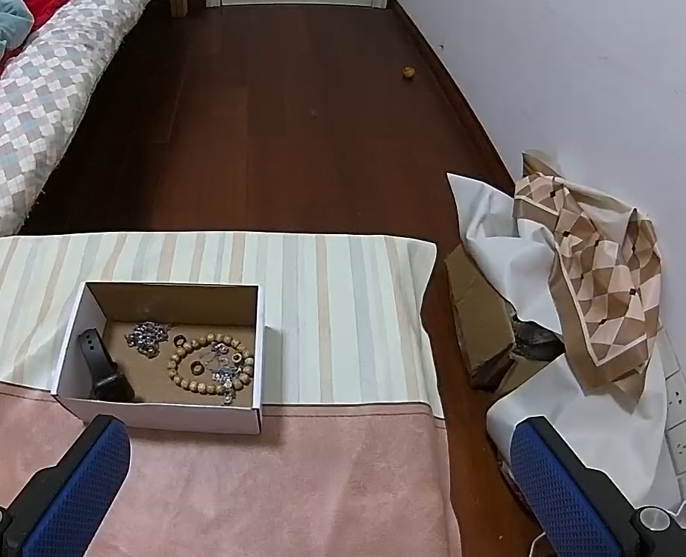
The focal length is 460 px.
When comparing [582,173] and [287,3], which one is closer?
[582,173]

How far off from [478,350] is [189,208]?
0.80 meters

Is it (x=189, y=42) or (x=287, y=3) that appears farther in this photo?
(x=287, y=3)

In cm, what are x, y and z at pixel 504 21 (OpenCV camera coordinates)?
(48.6, -75.9, 114.8)

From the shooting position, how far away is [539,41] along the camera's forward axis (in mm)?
1007

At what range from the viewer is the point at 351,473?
1.291ft

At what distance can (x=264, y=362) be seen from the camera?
451 mm

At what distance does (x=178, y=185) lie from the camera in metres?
1.21

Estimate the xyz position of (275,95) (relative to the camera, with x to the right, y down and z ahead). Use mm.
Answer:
(-234, -646, 1525)

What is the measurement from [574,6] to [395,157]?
71.7 centimetres

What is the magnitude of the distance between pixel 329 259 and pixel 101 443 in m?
0.45

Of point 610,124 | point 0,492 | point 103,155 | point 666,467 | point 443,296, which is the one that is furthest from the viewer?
point 103,155

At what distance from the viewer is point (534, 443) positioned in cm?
9.9

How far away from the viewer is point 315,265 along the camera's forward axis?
0.53 meters

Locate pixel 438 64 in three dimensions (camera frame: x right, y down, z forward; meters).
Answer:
(0.391, -0.860, 1.686)

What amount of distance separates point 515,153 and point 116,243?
1.10 meters

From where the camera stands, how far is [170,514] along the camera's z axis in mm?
347

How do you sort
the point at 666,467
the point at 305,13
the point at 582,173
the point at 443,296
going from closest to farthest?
the point at 666,467, the point at 582,173, the point at 443,296, the point at 305,13

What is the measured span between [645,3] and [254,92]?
1277 millimetres

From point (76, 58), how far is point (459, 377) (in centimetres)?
108.1

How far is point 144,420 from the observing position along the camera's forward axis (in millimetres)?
371

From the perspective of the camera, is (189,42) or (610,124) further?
(189,42)

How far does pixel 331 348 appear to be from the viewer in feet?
1.54
